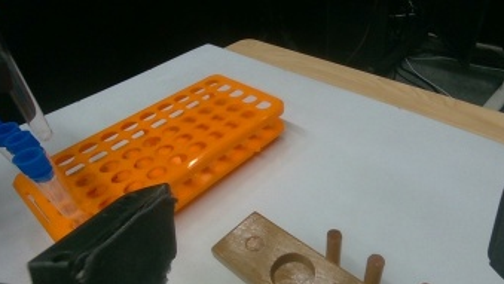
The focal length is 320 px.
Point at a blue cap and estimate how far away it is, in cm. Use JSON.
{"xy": [30, 159], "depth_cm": 20.0}
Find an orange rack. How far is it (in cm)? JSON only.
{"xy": [182, 143], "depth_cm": 31.9}
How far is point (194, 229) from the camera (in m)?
0.297
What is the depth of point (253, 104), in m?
0.355
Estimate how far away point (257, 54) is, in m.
0.609
